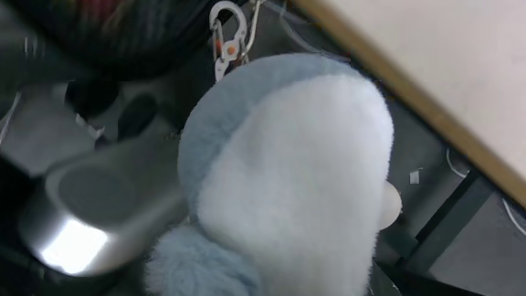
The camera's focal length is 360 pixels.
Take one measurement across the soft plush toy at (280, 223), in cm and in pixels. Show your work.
Physical size: about 3.7 cm
Edges: (181, 184), (371, 259)
Size in pixels = sqrt((371 - 181)^2 + (259 - 184)^2) = 204 px
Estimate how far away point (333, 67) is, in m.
0.06
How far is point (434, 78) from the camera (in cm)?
21.3
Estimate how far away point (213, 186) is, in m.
0.06
